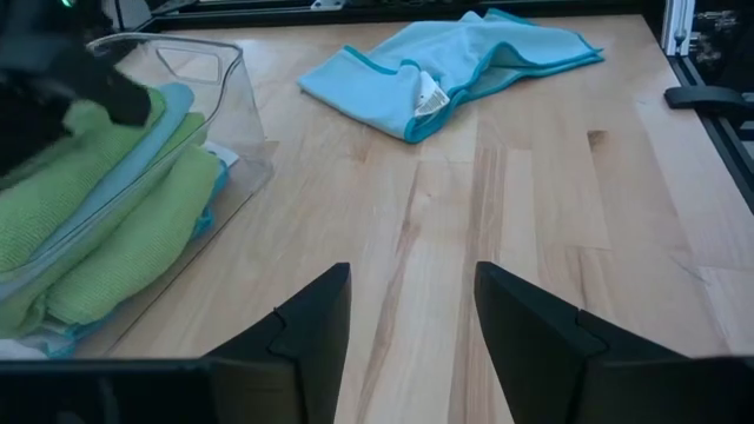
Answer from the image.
### Tell me the width of the green towel at (145, 245) in the real world.
43 millimetres

### which one is more distant the light blue towel at (477, 52) or the green towel at (145, 245)
The light blue towel

### Compute the real length of the green towel at (145, 245).
144 millimetres

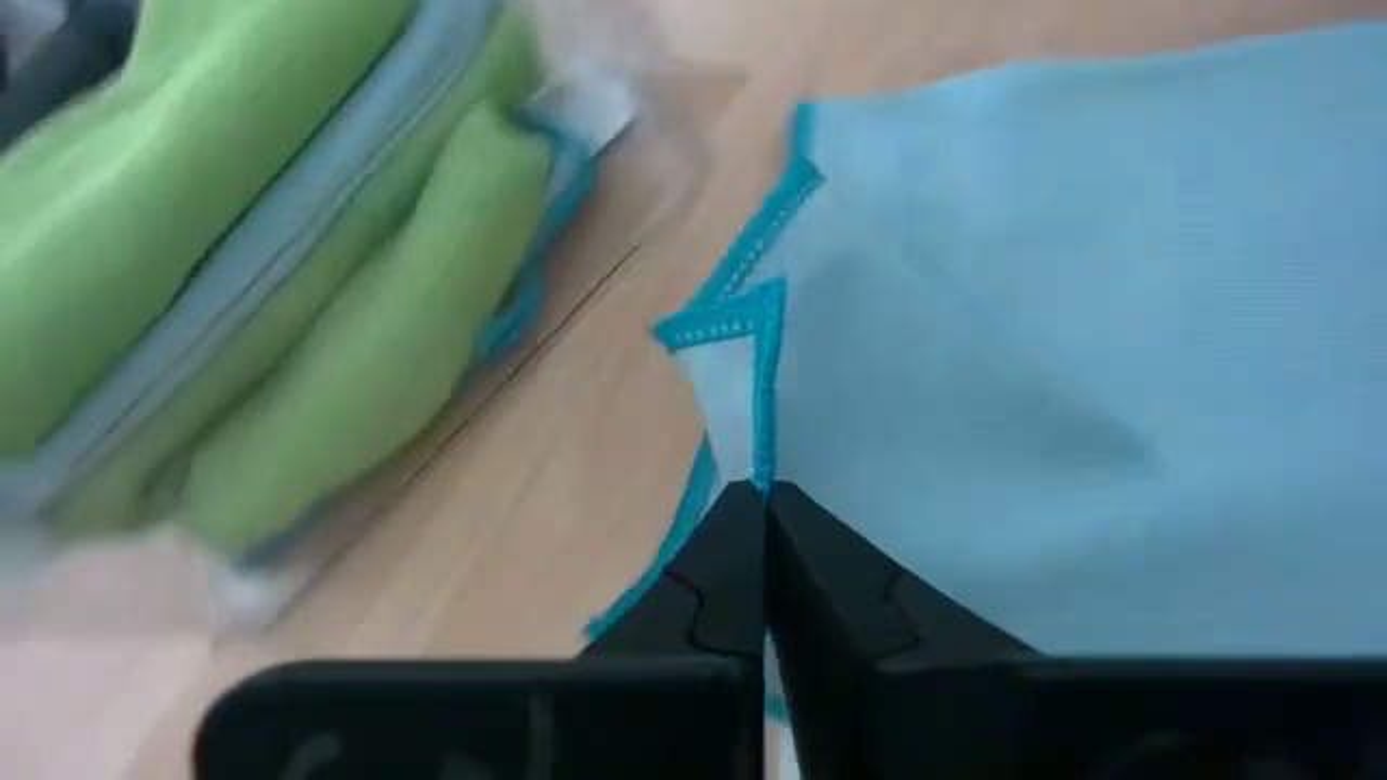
### which one is more distant the light blue towel at (1028, 334) or the green towel at (363, 382)
The green towel

